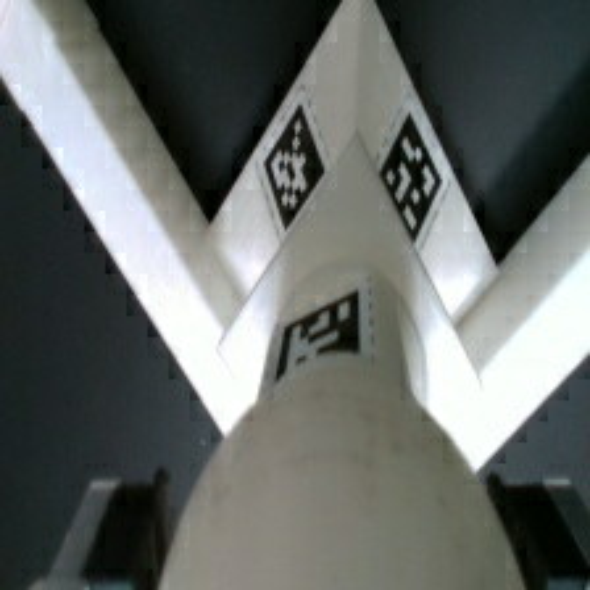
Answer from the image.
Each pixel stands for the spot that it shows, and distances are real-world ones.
**If I drew a straight line from the point at (177, 459) to the point at (480, 362), how long would it be?**
My estimate is 0.150 metres.

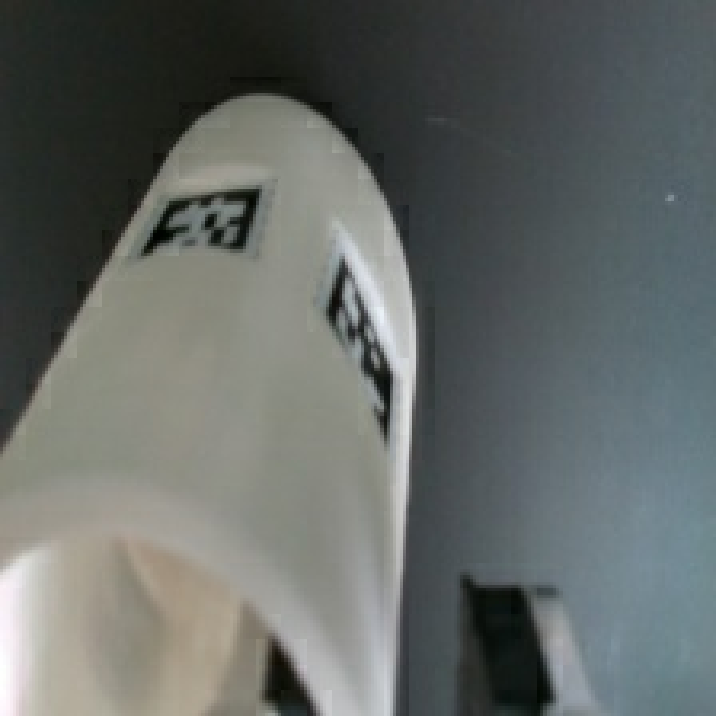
**If I drew a straight line from the point at (158, 458) to the point at (445, 228), how long would it be?**
My estimate is 0.105 metres.

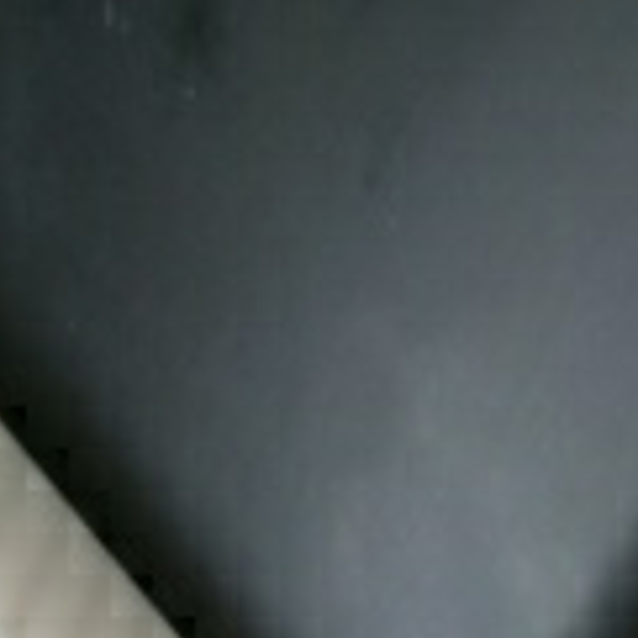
**If I drew a straight line from the point at (276, 361) to the point at (614, 65), how long would it be?**
My estimate is 0.072 metres.

